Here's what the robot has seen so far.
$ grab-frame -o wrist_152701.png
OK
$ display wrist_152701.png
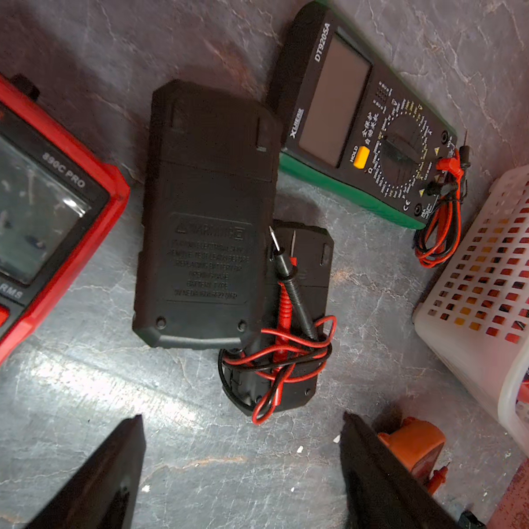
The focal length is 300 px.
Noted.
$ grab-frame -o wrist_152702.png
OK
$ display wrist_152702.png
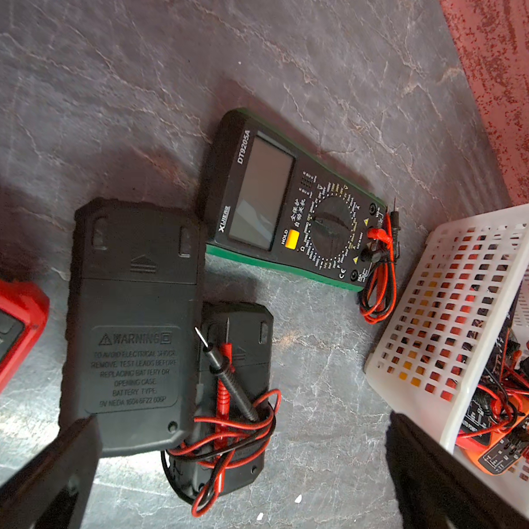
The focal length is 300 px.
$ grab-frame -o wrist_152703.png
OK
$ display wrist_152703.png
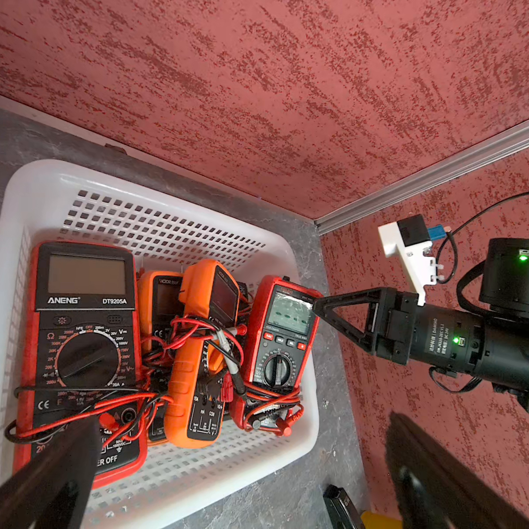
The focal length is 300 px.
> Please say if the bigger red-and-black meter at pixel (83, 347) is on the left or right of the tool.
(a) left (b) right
a
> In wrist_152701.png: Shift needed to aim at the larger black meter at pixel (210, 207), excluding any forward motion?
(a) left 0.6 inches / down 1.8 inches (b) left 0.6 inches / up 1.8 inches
b
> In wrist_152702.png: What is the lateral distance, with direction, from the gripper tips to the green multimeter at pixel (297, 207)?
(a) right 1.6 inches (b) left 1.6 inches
a
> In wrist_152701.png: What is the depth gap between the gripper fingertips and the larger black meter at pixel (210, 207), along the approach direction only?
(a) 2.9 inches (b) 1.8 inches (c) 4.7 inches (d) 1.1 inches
a
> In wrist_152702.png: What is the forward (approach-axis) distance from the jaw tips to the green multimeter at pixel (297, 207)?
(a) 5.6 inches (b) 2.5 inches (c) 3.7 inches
a
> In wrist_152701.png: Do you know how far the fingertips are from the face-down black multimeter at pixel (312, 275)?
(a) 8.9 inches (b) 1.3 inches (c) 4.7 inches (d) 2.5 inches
c
